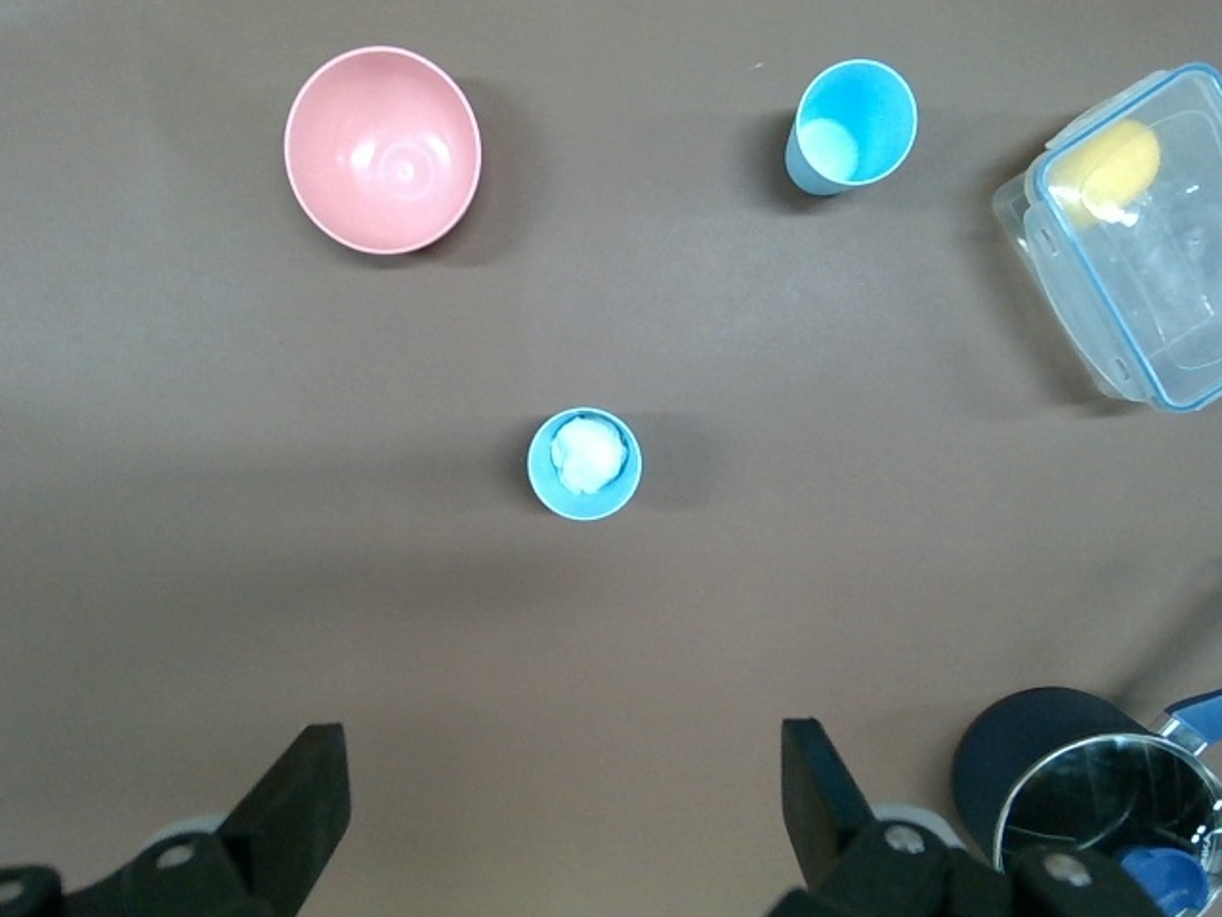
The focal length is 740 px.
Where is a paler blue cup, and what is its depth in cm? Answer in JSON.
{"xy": [854, 123], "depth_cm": 52.8}
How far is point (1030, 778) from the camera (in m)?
0.53
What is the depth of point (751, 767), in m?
0.61
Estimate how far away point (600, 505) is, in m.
0.55
